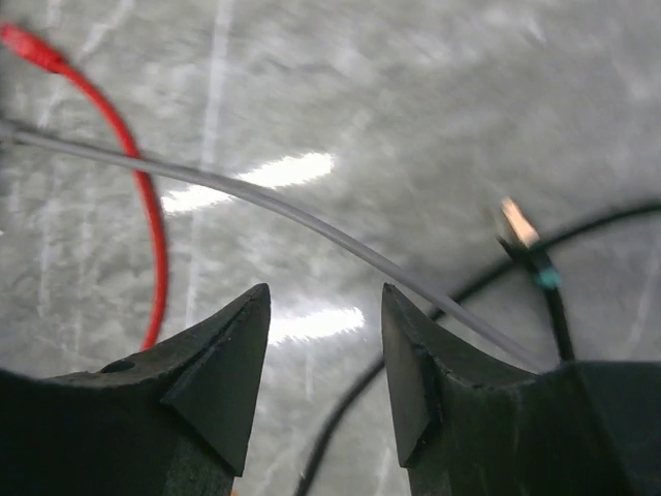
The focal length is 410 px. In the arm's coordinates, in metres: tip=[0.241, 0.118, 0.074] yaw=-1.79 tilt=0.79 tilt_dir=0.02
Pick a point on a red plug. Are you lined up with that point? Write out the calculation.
Red plug: at (22, 41)
Spot straight below the gripper: (358, 267)
Offset right in the image ≈ -0.188 m
Offset up in the image ≈ 0.123 m
Image right, in the arm's axes = (cos(yaw), sin(yaw)) = (cos(-1.79), sin(-1.79)) = (-0.217, -0.976)
Image up, in the arm's axes = (-sin(yaw), cos(yaw)) = (0.976, -0.217)
Move = offset right × image right + offset up × image up = -0.188 × (-0.217, -0.976) + 0.123 × (0.976, -0.217) = (0.161, 0.157) m
Goal = tip + move = (0.241, 0.118) + (0.161, 0.157) = (0.402, 0.275) m
Length of the move = √(0.161² + 0.157²) = 0.225 m
Lined up (within 0.02 m)? 0.225 ≥ 0.02, so no
